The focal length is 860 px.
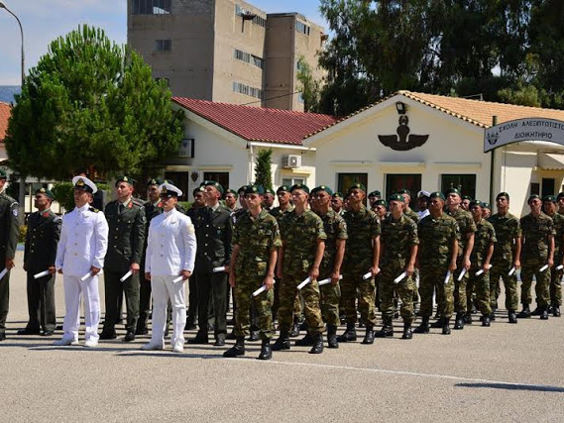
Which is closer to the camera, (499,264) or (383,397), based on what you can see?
(383,397)

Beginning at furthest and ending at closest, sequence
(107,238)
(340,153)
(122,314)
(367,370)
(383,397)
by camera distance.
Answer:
(340,153)
(122,314)
(107,238)
(367,370)
(383,397)

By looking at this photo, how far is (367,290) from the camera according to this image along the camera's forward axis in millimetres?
11018

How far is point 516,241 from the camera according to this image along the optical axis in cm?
1374

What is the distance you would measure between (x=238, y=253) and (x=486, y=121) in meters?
20.4

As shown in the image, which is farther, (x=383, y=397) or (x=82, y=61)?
(x=82, y=61)

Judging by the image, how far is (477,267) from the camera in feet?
43.1

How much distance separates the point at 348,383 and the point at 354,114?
2245 cm

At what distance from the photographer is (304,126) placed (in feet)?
129

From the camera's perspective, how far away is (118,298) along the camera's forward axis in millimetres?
10899

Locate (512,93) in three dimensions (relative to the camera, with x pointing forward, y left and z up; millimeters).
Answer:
(45036, -12022, 6141)

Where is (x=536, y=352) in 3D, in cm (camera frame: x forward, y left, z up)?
(1035, -304, -168)

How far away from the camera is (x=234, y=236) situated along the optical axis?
9.86m

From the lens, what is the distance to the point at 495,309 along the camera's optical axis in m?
14.1

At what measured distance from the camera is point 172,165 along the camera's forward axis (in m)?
35.5

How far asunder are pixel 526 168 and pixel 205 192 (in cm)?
1796

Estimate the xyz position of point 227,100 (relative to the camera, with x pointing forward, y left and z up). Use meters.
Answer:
(67.94, 4.30, 8.76)

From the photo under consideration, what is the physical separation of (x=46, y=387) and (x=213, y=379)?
1543 millimetres

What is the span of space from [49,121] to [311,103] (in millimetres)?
29026

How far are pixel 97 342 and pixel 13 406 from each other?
3.25 m

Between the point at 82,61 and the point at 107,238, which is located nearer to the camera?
the point at 107,238

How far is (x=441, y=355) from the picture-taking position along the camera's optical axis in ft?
32.8

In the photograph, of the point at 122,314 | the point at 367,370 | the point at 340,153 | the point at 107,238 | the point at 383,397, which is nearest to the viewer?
the point at 383,397
